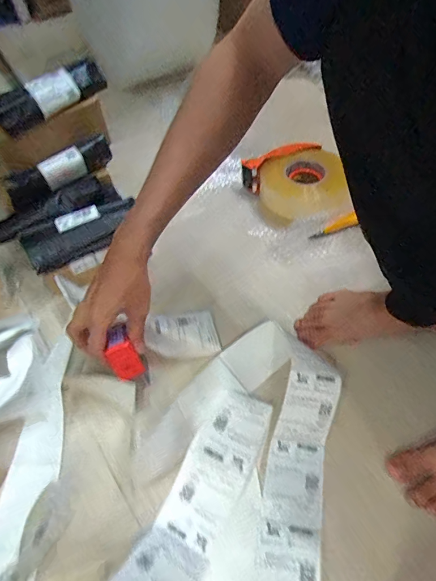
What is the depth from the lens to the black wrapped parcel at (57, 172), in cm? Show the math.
Edge pixels: (8, 196), (110, 148)
True span across the line of sight: about 20.8 cm
Span in the image = sqrt((110 - 8)^2 + (196 - 148)^2) = 113 px
Focal length: about 380 px
Distance from the camera = focal length * true span / span in the image = 380 * 20.8 / 113 = 69.9 cm
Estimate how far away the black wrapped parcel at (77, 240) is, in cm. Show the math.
Edge pixels: (24, 250), (134, 200)
True span across the line of sight: about 21.7 cm
Span in the image = sqrt((134 - 24)^2 + (250 - 200)^2) = 121 px
Distance from the camera = focal length * true span / span in the image = 380 * 21.7 / 121 = 68.1 cm
